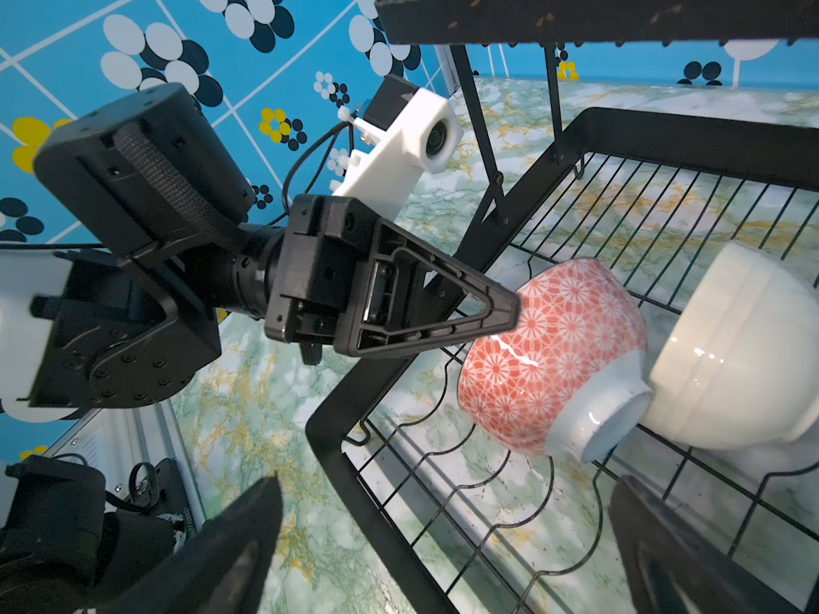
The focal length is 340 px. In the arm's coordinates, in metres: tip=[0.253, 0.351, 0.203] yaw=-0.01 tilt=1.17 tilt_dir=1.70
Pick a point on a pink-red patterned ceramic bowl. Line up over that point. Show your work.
Pink-red patterned ceramic bowl: pixel (552, 387)
Spot straight below the gripper: (527, 558)
Offset right in the picture ≈ 0.036 m
Offset up in the picture ≈ 0.053 m
Picture right, in the arm's axes = (cos(yaw), sin(yaw)) = (cos(-0.01), sin(-0.01)) = (1.000, -0.010)
Picture up, in the arm's axes = (-sin(yaw), cos(yaw)) = (0.010, 1.000)
Move = offset right × picture right + offset up × picture up = 0.036 × (1.000, -0.010) + 0.053 × (0.010, 1.000) = (0.037, 0.053) m
Target = tip + move = (0.253, 0.351) + (0.037, 0.053) = (0.290, 0.404) m
Length of the move = √(0.037² + 0.053²) = 0.065 m
Already lined up (within 0.02 m)? 0.065 ≥ 0.02, so no
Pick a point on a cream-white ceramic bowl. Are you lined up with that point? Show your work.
Cream-white ceramic bowl: pixel (746, 376)
Spot straight below the gripper: (527, 558)
Offset right in the picture ≈ 0.123 m
Offset up in the picture ≈ 0.056 m
Picture right, in the arm's axes = (cos(yaw), sin(yaw)) = (cos(-0.01), sin(-0.01)) = (1.000, -0.010)
Picture up, in the arm's axes = (-sin(yaw), cos(yaw)) = (0.010, 1.000)
Move = offset right × picture right + offset up × picture up = 0.123 × (1.000, -0.010) + 0.056 × (0.010, 1.000) = (0.124, 0.055) m
Target = tip + move = (0.253, 0.351) + (0.124, 0.055) = (0.377, 0.406) m
Length of the move = √(0.124² + 0.055²) = 0.136 m
Lined up (within 0.02 m)? 0.136 ≥ 0.02, so no
